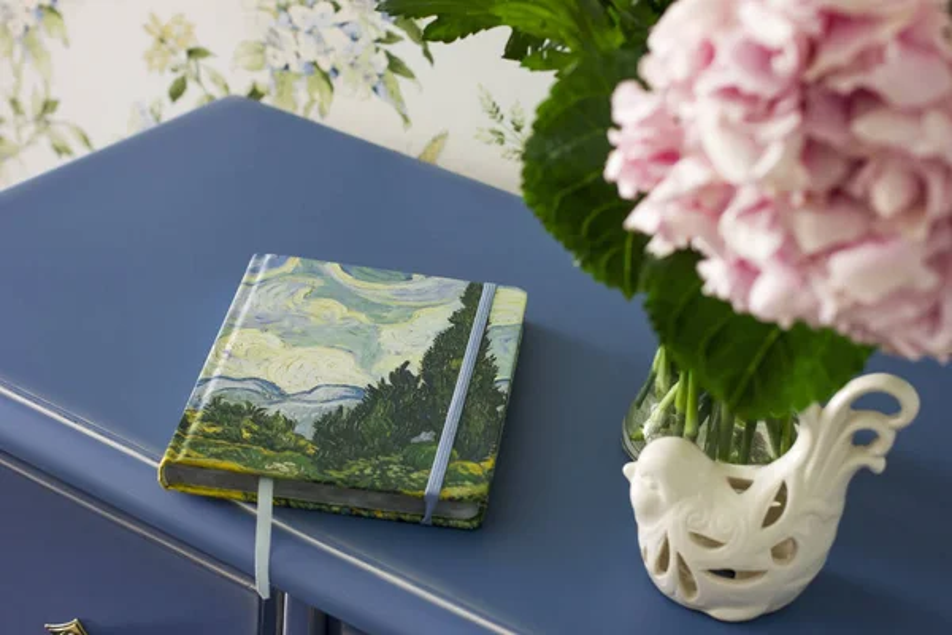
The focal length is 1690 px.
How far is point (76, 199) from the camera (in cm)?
98.8
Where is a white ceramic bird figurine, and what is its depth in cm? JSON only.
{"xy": [757, 505], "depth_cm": 70.4}
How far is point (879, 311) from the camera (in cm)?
52.4
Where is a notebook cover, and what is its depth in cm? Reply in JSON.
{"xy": [349, 383], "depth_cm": 82.1}
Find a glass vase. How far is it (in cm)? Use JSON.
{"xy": [700, 421], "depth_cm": 74.6}
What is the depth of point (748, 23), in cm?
51.5
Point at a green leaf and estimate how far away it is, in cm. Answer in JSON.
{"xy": [583, 169], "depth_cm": 60.5}
